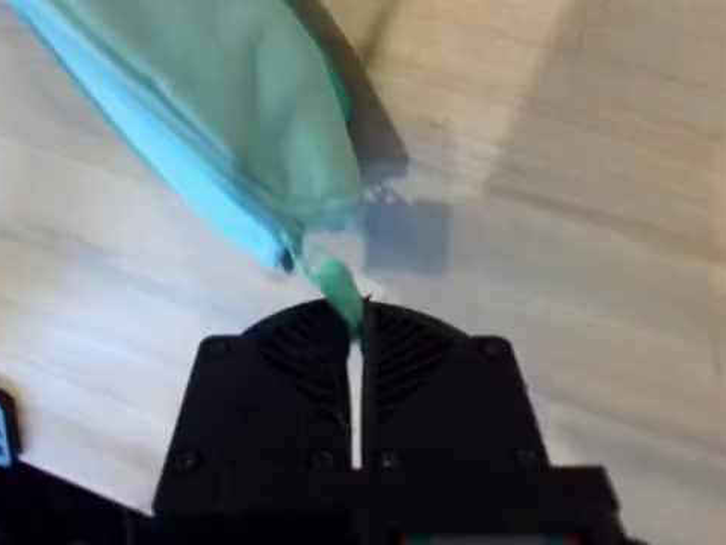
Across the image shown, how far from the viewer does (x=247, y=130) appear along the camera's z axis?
0.652ft

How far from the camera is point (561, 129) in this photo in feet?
0.682

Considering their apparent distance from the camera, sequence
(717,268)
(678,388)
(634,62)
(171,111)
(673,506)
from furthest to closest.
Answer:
(673,506)
(678,388)
(717,268)
(634,62)
(171,111)

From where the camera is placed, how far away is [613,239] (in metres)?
0.222

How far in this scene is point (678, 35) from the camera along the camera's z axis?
18.4 centimetres

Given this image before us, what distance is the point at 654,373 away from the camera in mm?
245

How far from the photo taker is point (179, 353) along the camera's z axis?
1.047 ft

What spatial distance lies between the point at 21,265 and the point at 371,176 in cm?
22.4

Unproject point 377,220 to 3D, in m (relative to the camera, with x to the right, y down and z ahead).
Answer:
(0.006, -0.023, 0.246)

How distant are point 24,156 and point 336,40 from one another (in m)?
0.182

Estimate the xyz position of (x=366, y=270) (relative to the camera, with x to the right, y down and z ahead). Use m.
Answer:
(0.002, -0.001, 0.259)

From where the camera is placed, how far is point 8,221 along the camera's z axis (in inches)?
12.11

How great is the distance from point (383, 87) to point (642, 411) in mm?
184

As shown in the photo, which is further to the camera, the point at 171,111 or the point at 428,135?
the point at 428,135

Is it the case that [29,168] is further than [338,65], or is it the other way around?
[29,168]

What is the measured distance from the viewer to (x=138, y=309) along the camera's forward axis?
312 mm

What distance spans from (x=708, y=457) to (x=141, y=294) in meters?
0.294

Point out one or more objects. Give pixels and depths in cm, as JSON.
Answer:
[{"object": "bag", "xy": [241, 106], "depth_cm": 19.8}]
